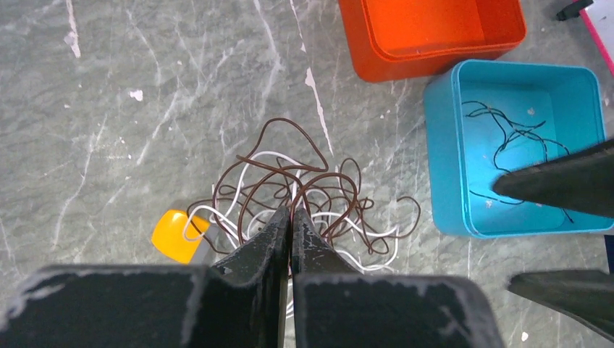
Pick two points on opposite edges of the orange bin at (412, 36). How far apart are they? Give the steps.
Physical span ≈ 19.4 cm
Opposite edges: (347, 40), (521, 40)
Apparent span = 521 - 347 = 174 px
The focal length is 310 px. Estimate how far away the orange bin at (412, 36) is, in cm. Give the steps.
Depth = focal length * physical span / apparent span = 310 * 19.4 / 174 = 34.6 cm
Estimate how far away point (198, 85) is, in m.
0.321
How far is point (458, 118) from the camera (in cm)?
31.3
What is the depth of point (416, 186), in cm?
35.6
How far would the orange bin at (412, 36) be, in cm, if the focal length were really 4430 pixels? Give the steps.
Depth = focal length * physical span / apparent span = 4430 * 19.4 / 174 = 493.9 cm
